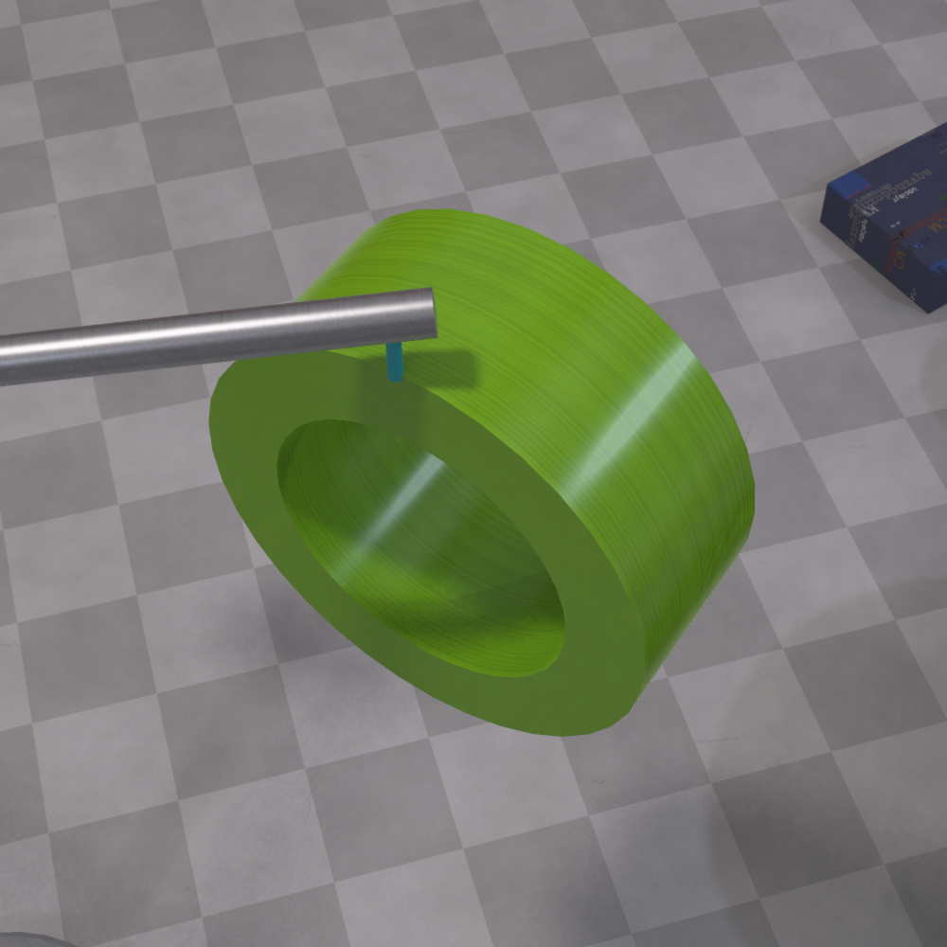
Operator: What depth would a depth sensor at the camera report for the spot at (632, 17) (meters)? Leave out the unit.
Robot: 1.008
Operator: The spot at (1, 205) — depth (meters)? Leave out the unit.
Robot: 0.914
Operator: Is the spot at (869, 226) at less than 2 meters from the camera? (yes/no)
Robot: Yes
Operator: From where this photo was taken, how far away is the spot at (349, 370) (meters)? Leave out the unit.
Robot: 0.351
